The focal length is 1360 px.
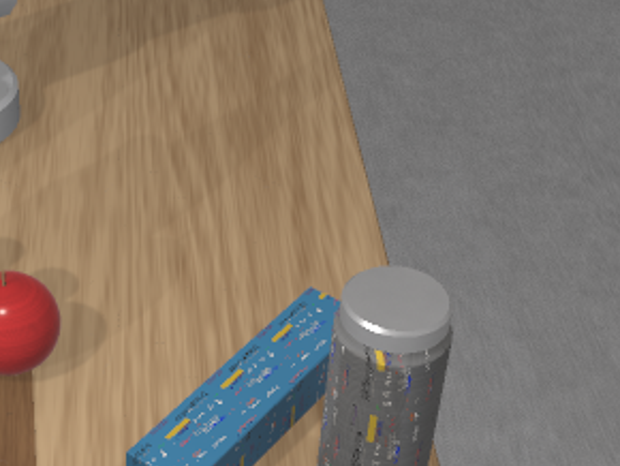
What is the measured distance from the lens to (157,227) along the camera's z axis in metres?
0.977

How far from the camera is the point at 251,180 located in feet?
3.389

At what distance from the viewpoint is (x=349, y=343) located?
700mm

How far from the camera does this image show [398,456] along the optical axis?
0.732m

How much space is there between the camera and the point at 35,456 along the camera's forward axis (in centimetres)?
78.6

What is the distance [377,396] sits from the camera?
27.74 inches

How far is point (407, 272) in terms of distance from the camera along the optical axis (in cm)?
72.2
